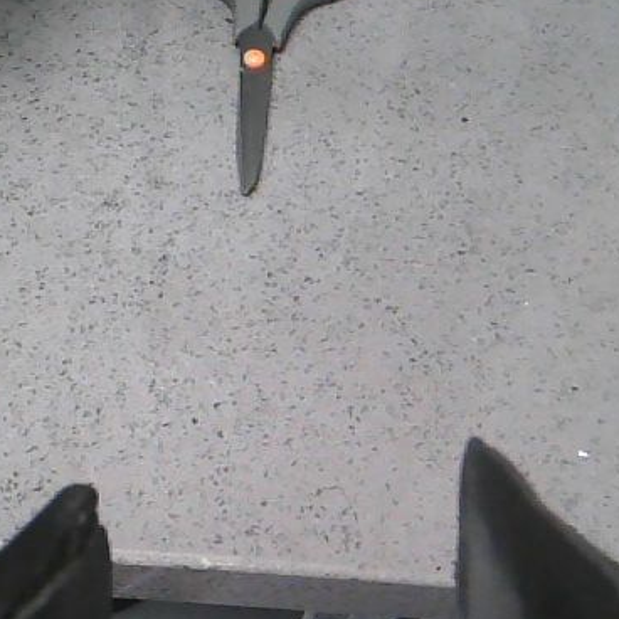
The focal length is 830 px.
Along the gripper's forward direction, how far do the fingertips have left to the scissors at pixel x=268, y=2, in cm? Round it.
Roughly 35 cm
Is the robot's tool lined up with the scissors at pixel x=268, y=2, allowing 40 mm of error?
No
